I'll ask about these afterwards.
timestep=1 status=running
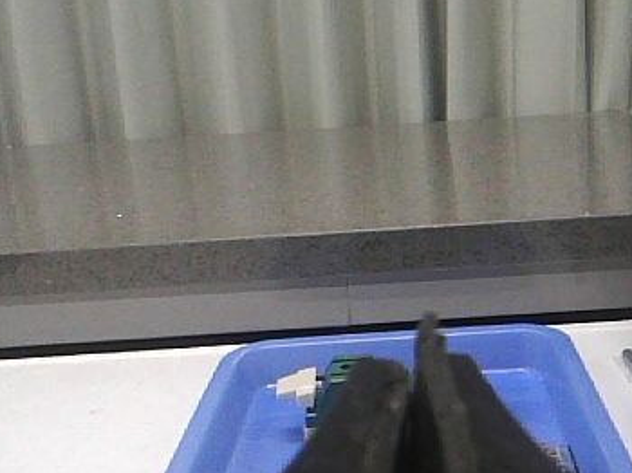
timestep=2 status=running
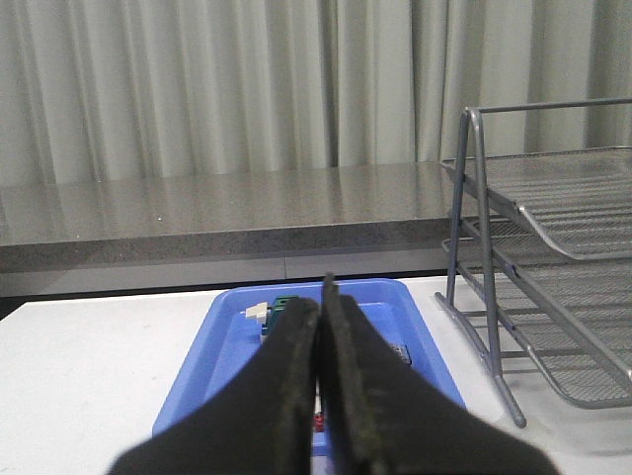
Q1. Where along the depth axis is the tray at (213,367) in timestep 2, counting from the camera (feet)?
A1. About 1.8 ft

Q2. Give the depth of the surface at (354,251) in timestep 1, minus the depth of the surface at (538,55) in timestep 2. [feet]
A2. -1.6 ft

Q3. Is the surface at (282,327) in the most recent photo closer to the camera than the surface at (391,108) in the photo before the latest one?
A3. Yes

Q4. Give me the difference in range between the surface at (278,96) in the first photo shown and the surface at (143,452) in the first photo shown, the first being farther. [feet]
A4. About 2.4 ft

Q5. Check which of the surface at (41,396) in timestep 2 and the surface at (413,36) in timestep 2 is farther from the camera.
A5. The surface at (413,36) in timestep 2

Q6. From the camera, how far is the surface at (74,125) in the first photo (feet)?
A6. About 4.6 ft

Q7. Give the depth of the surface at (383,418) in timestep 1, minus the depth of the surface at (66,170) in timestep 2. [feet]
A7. -4.0 ft

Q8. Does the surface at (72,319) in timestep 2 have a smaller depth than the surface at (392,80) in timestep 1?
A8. Yes

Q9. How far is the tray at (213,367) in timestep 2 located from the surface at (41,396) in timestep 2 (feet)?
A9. About 0.6 ft

